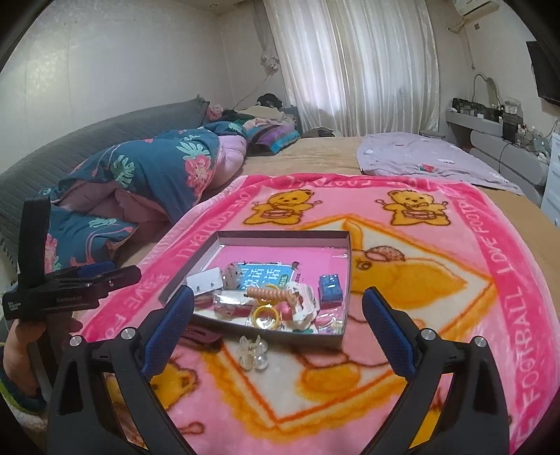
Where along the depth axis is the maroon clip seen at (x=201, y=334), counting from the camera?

10.8 inches

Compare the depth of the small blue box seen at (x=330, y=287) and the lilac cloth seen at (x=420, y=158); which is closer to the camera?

The small blue box

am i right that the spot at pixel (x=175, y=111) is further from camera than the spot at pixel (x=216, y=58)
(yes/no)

No

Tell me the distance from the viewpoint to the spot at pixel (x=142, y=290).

15.6 inches

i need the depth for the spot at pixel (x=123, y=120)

44.8 inches

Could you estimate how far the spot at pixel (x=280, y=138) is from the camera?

53.8 inches

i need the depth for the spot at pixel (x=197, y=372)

8.9 inches

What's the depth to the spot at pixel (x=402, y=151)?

38.2 inches

